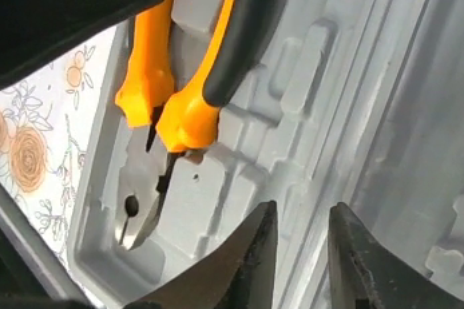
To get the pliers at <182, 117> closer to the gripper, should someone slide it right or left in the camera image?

right

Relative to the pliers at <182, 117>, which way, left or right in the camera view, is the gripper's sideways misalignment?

right

